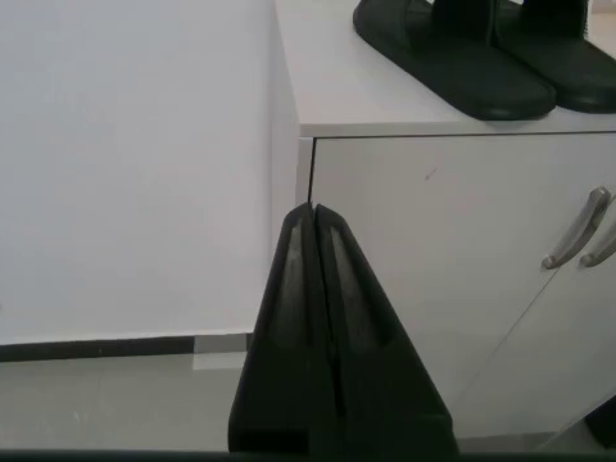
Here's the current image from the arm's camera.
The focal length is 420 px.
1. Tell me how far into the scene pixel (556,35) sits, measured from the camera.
Somewhere near 324 mm.
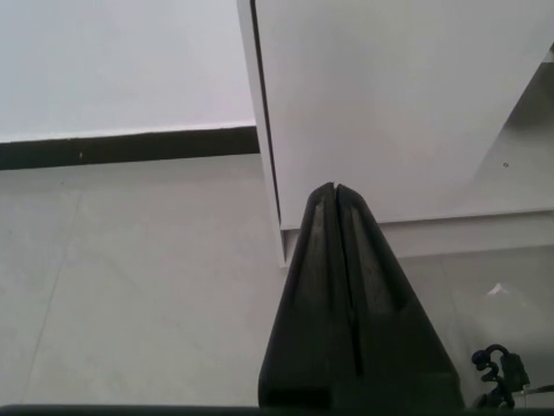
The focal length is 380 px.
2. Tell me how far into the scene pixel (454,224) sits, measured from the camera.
Somewhere near 590 mm.
